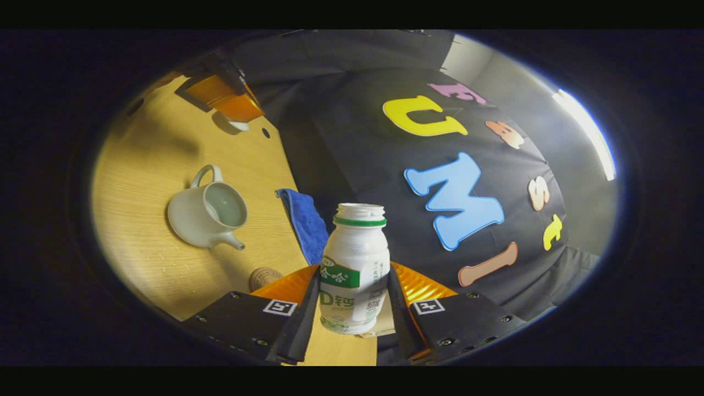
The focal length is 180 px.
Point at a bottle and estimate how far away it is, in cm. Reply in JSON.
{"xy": [355, 264], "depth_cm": 11.5}
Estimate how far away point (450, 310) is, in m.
0.066
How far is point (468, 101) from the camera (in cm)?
56.4
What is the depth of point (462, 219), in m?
0.483
